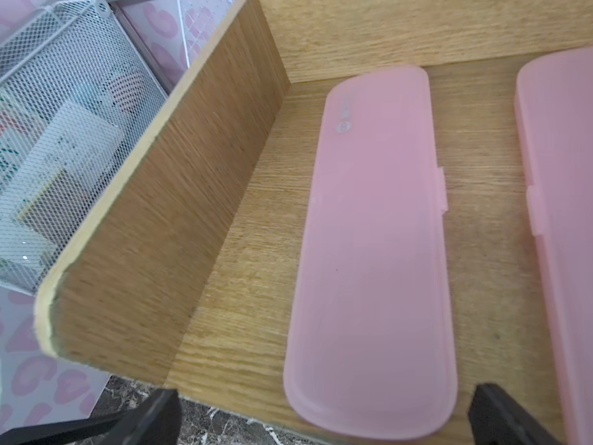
At full length, the pink pencil case near (368,363) measures close to 21.6 cm.
The camera is separated from the pink pencil case near (368,363) by 14.3 cm.
The pink pencil case near (368,363) is approximately 7.3 cm in width.
